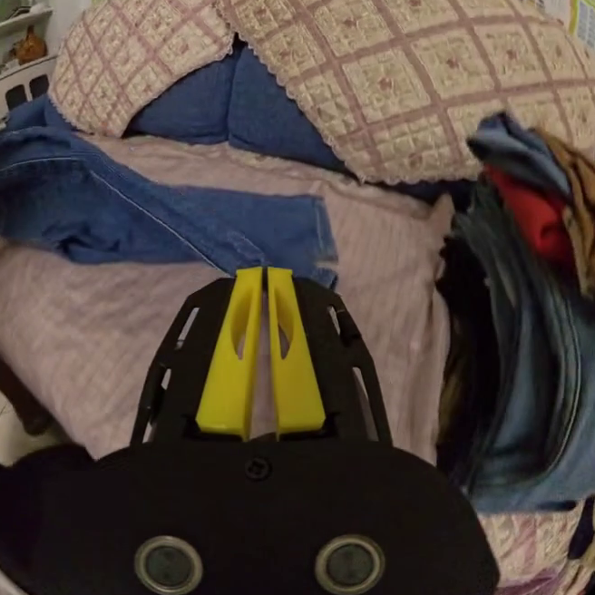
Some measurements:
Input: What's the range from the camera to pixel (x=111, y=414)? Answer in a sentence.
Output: Measured from the camera, pixel (x=111, y=414) is 22.1 cm away.
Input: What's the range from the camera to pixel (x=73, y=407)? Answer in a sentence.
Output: Measured from the camera, pixel (x=73, y=407) is 21.3 cm away.
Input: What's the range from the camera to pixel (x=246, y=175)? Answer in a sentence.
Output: Measured from the camera, pixel (x=246, y=175) is 50.4 cm away.
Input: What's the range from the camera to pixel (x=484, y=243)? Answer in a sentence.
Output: Measured from the camera, pixel (x=484, y=243) is 27.2 cm away.
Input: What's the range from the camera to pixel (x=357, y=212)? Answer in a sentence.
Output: Measured from the camera, pixel (x=357, y=212) is 46.9 cm away.
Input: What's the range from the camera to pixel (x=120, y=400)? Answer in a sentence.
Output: Measured from the camera, pixel (x=120, y=400) is 23.2 cm away.
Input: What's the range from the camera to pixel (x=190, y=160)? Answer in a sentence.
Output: Pixel (x=190, y=160) sits 53.0 cm from the camera.
